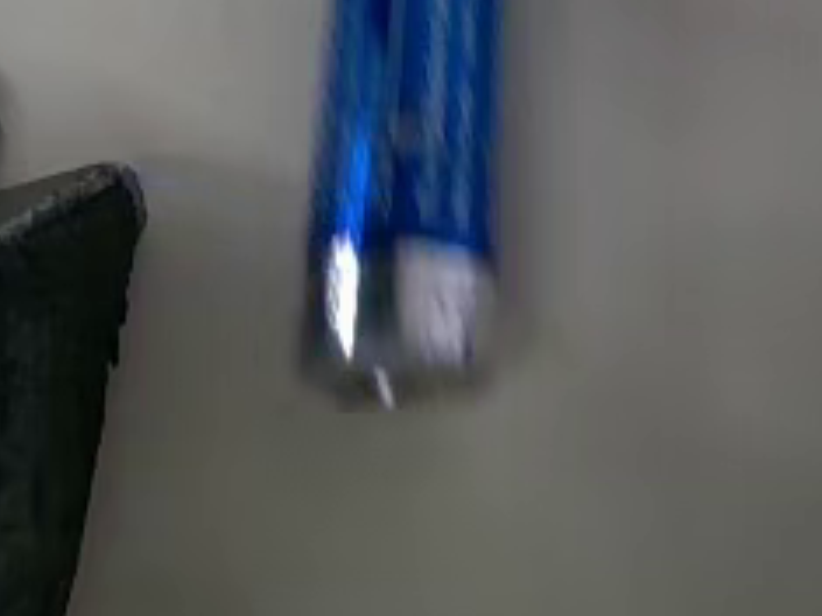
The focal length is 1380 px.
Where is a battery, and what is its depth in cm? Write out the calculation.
Position in the image: (400, 257)
Edges: (324, 81), (495, 91)
Size in pixels = sqrt((495 - 324)**2 + (91 - 81)**2) = 171 px
Real size ~ 1.3 cm
Distance = focal length * real size / size in pixels = 1380 * 1.3 / 171 = 10.5 cm
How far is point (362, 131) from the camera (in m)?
0.10
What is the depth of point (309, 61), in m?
0.11
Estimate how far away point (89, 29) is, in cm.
11.2
